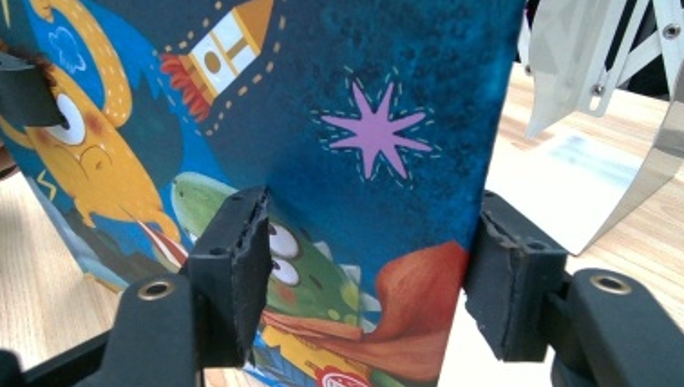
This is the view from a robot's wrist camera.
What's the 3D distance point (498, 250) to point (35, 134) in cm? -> approx 19.6cm
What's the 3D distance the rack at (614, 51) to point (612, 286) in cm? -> approx 32.5cm
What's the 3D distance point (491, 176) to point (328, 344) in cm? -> approx 22.6cm
